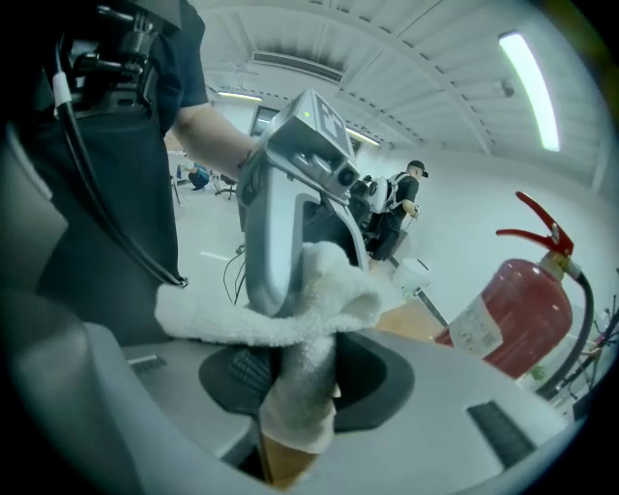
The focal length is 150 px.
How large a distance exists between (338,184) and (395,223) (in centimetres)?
165.9

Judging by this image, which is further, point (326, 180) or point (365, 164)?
point (365, 164)

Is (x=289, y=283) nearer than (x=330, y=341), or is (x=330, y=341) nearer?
(x=330, y=341)

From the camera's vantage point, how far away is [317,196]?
0.124 meters

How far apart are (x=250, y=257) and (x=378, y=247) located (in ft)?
5.919

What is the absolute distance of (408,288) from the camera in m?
2.087

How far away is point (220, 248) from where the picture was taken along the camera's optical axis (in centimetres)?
173.8

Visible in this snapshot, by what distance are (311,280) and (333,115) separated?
0.556 ft

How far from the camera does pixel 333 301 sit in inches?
3.09

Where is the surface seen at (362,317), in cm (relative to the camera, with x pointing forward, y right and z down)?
(8.3, 3.4, 4.5)

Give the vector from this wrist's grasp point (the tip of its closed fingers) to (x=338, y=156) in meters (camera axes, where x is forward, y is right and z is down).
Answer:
(0.017, 0.036, -0.137)

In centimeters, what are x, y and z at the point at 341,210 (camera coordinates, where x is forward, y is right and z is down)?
(13.9, 3.3, -3.5)

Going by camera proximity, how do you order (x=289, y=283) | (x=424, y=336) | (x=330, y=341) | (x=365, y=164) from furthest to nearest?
(x=365, y=164) → (x=424, y=336) → (x=289, y=283) → (x=330, y=341)

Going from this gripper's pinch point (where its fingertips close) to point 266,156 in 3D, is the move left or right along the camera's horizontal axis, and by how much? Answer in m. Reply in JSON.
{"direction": "left", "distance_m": 0.026}

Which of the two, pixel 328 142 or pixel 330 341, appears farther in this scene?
pixel 328 142

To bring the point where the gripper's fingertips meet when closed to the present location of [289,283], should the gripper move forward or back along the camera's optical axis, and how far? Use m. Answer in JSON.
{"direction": "back", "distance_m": 0.022}

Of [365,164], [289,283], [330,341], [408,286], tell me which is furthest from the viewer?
[365,164]

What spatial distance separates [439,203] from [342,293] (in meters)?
3.158

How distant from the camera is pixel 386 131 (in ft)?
9.587

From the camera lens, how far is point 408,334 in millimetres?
447

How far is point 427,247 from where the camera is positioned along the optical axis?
2.188 metres

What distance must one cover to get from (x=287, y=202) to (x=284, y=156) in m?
0.045

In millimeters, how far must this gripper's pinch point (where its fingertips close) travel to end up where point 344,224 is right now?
88

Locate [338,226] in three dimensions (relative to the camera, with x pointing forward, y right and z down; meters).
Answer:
(0.136, 0.029, -0.018)

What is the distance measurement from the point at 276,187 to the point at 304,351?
10.2 cm

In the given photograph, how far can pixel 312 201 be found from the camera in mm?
119

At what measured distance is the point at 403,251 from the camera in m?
2.711
